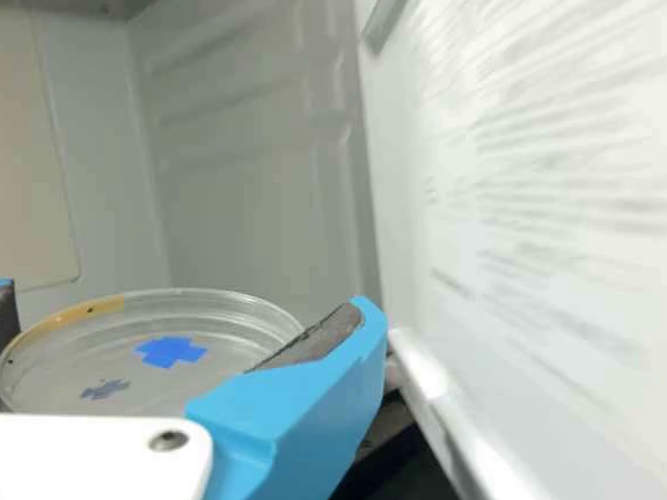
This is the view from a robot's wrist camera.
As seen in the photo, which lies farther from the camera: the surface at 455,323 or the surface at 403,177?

The surface at 403,177.

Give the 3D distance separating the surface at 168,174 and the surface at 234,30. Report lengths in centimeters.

16.6 cm.

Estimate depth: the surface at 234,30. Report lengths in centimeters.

38.5 cm.

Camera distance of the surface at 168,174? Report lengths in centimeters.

49.4 cm.

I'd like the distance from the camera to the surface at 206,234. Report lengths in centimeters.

46.9 cm.

